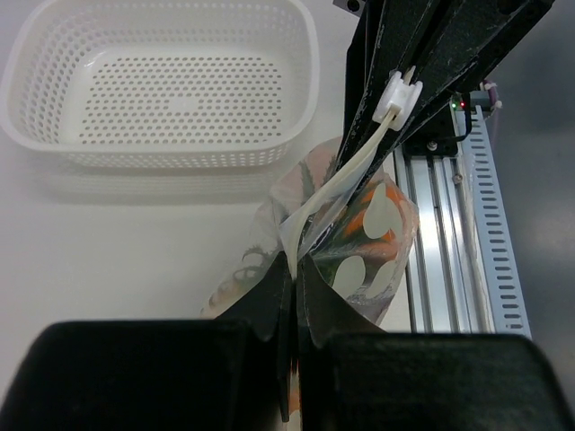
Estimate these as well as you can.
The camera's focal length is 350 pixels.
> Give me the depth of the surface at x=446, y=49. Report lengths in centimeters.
about 10.8 cm
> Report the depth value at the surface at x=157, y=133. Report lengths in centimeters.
about 46.4 cm
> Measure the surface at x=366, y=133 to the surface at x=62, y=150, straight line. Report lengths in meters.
about 0.358 m
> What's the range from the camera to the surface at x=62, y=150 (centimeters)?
about 36.2 cm
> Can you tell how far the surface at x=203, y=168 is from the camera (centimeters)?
about 45.0 cm
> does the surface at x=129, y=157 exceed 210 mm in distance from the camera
yes
